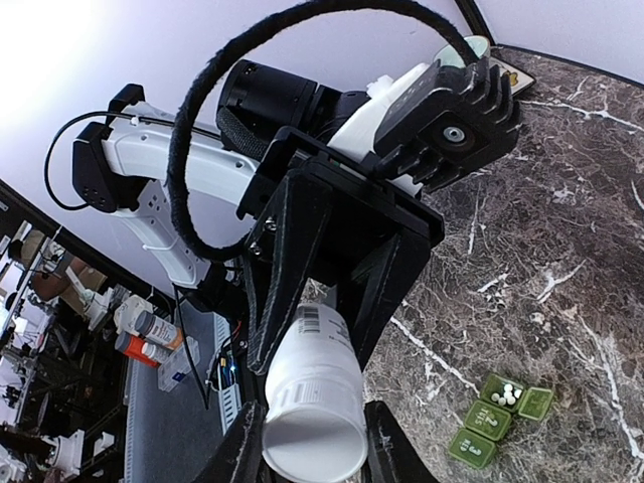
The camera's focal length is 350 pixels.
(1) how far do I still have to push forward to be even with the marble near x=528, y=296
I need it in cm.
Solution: About 19.7 centimetres.
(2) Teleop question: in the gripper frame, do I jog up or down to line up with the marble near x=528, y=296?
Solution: Down.
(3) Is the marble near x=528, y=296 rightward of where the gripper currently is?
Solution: yes
